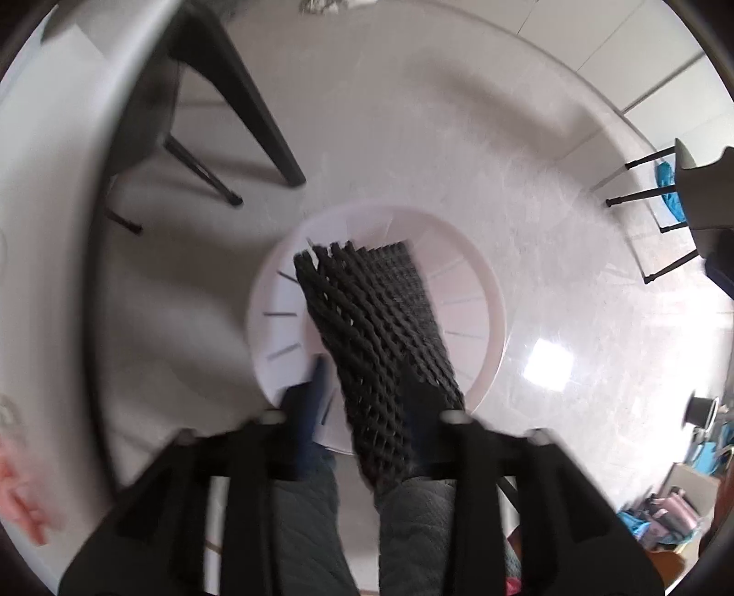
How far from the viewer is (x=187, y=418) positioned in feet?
2.441

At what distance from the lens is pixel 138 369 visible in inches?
29.11

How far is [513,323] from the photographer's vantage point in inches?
31.14

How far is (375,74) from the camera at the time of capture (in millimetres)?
811

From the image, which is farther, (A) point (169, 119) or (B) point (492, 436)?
(A) point (169, 119)

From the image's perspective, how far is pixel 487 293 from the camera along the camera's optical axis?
0.262m

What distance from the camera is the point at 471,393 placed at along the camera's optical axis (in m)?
0.263

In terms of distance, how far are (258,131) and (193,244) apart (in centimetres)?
47.9

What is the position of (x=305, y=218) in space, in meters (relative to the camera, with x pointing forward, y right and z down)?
(0.783, -0.164, -0.231)

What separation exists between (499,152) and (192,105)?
3.943 ft

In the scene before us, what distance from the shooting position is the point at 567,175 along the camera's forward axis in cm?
82.4

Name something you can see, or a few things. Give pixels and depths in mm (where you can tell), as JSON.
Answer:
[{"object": "white slotted bin", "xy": [486, 321], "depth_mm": 271}, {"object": "black honeycomb mesh sheet", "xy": [380, 339]}]

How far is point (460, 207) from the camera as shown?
2.624 ft

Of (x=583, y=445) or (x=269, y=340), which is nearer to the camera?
(x=269, y=340)

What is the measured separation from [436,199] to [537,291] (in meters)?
0.450

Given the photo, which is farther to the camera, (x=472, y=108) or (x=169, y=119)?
(x=472, y=108)

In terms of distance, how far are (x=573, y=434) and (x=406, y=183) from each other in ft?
3.750

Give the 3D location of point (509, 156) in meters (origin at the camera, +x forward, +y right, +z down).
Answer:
(0.815, 0.528, -0.511)
